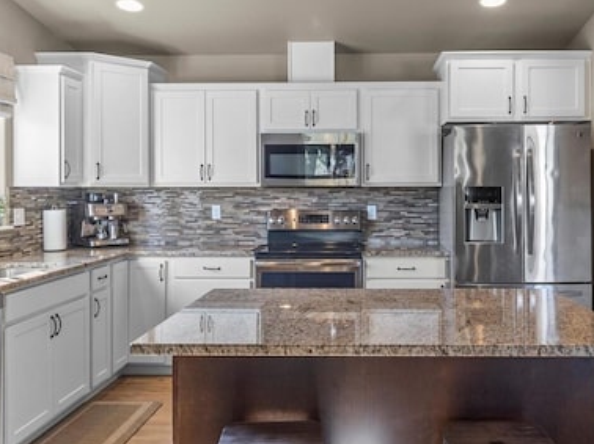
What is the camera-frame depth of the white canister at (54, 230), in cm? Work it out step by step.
Edge pixels: (54, 208), (55, 251)
True span across the view ≈ 30.5 cm
Apparent span = √((55 − 54)² + (251 − 208)²) = 43 px
Focal length ≈ 570 px
Distance from the camera = focal length × true span / apparent span = 570 × 30.5 / 43 = 404.3 cm
